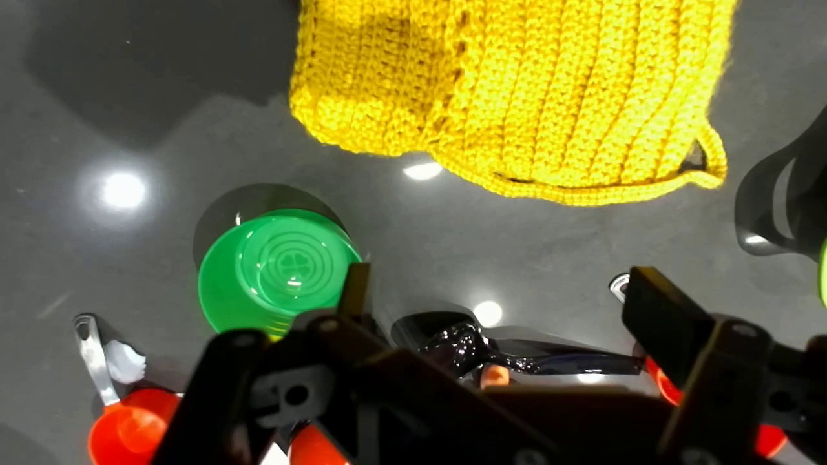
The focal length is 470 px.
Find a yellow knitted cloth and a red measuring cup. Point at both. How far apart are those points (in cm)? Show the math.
Yellow knitted cloth: pixel (546, 91), depth ≈ 31.7 cm
Red measuring cup: pixel (127, 431), depth ≈ 42.2 cm
Gap across the image ≈ 43.8 cm
Depth gap = 42.2 - 31.7 = 10.5 cm
Total distance = √(gap across the image² + depth gap²) = √(43.8² + 10.5²) = 45.0 cm
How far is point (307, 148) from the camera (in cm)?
34.1
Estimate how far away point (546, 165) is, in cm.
33.1
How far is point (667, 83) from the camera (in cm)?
30.8
